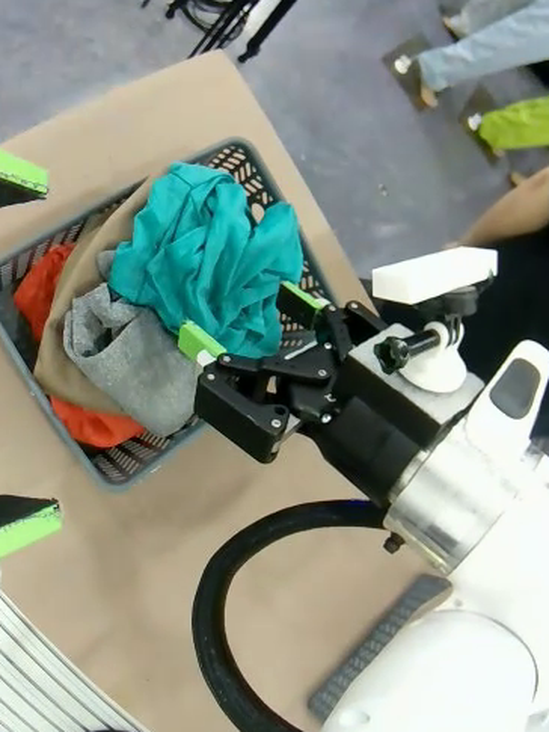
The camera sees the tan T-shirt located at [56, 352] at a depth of 42.1cm.
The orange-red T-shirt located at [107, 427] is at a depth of 47.5cm.
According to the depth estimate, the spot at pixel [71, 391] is 43.6cm from the camera.
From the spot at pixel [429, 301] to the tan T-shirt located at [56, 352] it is 29.9cm.
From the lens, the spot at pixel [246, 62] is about 162.7cm away.
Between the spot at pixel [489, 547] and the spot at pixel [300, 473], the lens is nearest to the spot at pixel [489, 547].
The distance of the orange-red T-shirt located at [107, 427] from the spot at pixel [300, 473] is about 28.2cm.
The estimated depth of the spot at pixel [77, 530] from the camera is 53.7cm.
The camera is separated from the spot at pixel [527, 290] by 72.6cm.
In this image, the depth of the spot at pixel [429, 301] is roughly 26.3cm.
